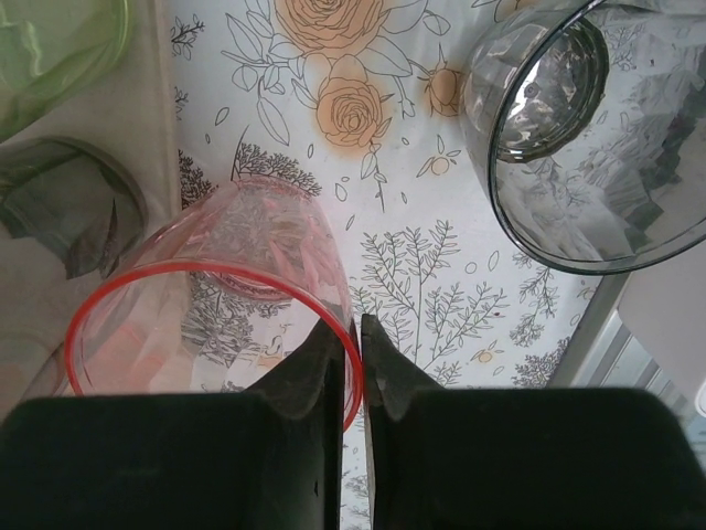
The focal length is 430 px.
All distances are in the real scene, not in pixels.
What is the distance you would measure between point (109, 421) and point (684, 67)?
0.165 metres

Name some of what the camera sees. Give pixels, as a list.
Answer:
- pink glass (237, 248)

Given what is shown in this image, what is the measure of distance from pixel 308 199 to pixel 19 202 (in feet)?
0.340

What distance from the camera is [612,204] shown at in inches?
5.45

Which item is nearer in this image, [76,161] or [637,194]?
[637,194]

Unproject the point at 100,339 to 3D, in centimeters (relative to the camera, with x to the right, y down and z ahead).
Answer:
(-7.1, 2.1, 12.3)

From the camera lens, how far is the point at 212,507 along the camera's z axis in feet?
0.096

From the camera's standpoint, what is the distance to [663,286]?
18.9cm

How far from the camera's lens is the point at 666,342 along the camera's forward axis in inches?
7.35

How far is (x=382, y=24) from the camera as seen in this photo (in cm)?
15.5

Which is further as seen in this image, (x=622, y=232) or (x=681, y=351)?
(x=681, y=351)

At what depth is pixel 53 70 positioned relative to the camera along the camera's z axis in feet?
0.327

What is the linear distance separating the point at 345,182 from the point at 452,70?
0.200 ft

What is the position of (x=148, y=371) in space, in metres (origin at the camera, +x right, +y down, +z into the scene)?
(-0.065, 0.034, 0.139)

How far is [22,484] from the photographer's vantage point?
0.030m

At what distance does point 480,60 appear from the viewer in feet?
0.492

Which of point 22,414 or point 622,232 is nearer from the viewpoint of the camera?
point 22,414

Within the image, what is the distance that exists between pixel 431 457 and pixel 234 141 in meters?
0.165
